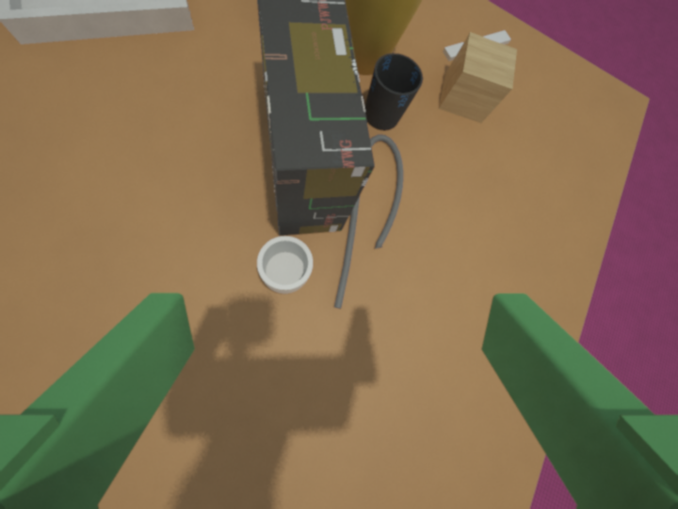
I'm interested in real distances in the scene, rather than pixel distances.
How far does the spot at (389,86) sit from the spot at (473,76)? 3 in
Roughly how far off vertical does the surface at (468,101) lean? 0 deg
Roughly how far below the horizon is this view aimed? 73 deg
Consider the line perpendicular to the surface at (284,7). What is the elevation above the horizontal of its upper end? 90 deg
